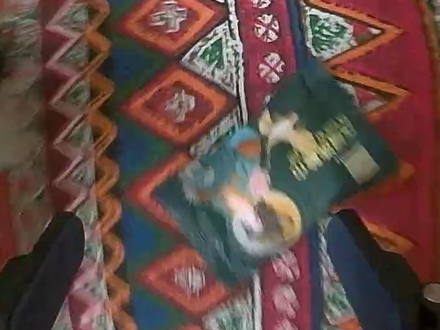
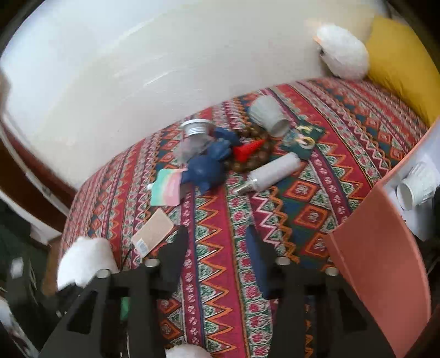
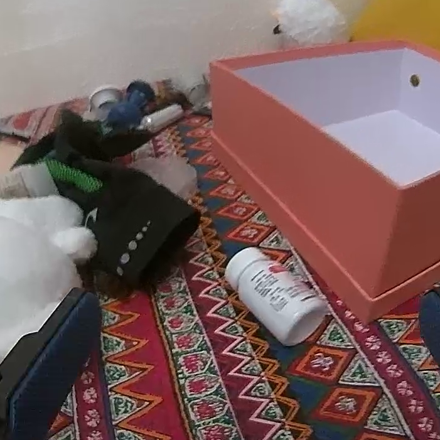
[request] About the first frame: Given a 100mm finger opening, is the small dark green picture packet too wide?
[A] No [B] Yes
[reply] A
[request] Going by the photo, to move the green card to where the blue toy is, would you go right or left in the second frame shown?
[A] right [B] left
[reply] B
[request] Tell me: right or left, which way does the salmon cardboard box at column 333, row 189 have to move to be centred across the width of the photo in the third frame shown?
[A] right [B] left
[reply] B
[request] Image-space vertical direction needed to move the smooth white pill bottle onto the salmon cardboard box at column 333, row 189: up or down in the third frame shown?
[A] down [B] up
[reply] B
